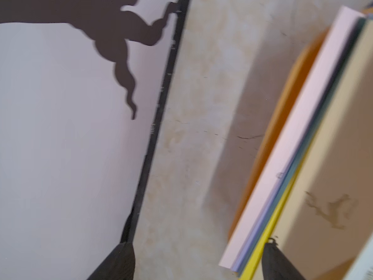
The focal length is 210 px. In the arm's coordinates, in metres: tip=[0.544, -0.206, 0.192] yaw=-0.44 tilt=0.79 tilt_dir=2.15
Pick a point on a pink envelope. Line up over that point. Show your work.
Pink envelope: at (295, 140)
Where the gripper would land: (270, 195)
Offset right in the image ≈ 0.017 m
Offset up in the image ≈ 0.043 m
Image right, in the arm's axes = (cos(yaw), sin(yaw)) = (cos(-0.44), sin(-0.44)) = (0.905, -0.426)
Image up, in the arm's axes = (-sin(yaw), cos(yaw)) = (0.426, 0.905)
Move = offset right × image right + offset up × image up = 0.017 × (0.905, -0.426) + 0.043 × (0.426, 0.905) = (0.034, 0.032) m
Goal = tip + move = (0.544, -0.206) + (0.034, 0.032) = (0.578, -0.174) m
Distance to move = √(0.034² + 0.032²) = 0.047 m
Lined up before the move (within 0.02 m)? 0.047 ≥ 0.02, so no
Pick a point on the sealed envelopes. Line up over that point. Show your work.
Sealed envelopes: at (343, 170)
Where the gripper would land: (270, 195)
Offset right in the image ≈ 0.048 m
Offset up in the image ≈ 0.028 m
Image right, in the arm's axes = (cos(yaw), sin(yaw)) = (cos(-0.44), sin(-0.44)) = (0.905, -0.426)
Image up, in the arm's axes = (-sin(yaw), cos(yaw)) = (0.426, 0.905)
Move = offset right × image right + offset up × image up = 0.048 × (0.905, -0.426) + 0.028 × (0.426, 0.905) = (0.055, 0.005) m
Goal = tip + move = (0.544, -0.206) + (0.055, 0.005) = (0.599, -0.201) m
Distance to move = √(0.055² + 0.005²) = 0.055 m
Lined up before the move (within 0.02 m)? 0.055 ≥ 0.02, so no
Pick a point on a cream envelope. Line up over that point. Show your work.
Cream envelope: at (369, 140)
Where the gripper would land: (270, 195)
Offset right in the image ≈ 0.059 m
Offset up in the image ≈ 0.046 m
Image right, in the arm's axes = (cos(yaw), sin(yaw)) = (cos(-0.44), sin(-0.44)) = (0.905, -0.426)
Image up, in the arm's axes = (-sin(yaw), cos(yaw)) = (0.426, 0.905)
Move = offset right × image right + offset up × image up = 0.059 × (0.905, -0.426) + 0.046 × (0.426, 0.905) = (0.073, 0.016) m
Goal = tip + move = (0.544, -0.206) + (0.073, 0.016) = (0.617, -0.190) m
Distance to move = √(0.073² + 0.016²) = 0.075 m
Lined up before the move (within 0.02 m)? 0.075 ≥ 0.02, so no
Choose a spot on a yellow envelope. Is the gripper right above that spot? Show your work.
Yellow envelope: at (255, 260)
Where the gripper would land: (270, 195)
Offset right in the image ≈ -0.012 m
Offset up in the image ≈ -0.059 m
Image right, in the arm's axes = (cos(yaw), sin(yaw)) = (cos(-0.44), sin(-0.44)) = (0.905, -0.426)
Image up, in the arm's axes = (-sin(yaw), cos(yaw)) = (0.426, 0.905)
Move = offset right × image right + offset up × image up = -0.012 × (0.905, -0.426) + (-0.059) × (0.426, 0.905) = (-0.036, -0.048) m
Goal = tip + move = (0.544, -0.206) + (-0.036, -0.048) = (0.508, -0.254) m
Distance to move = √((-0.036)² + (-0.048)²) = 0.060 m
Lined up (within 0.02 m)? 0.060 ≥ 0.02, so no
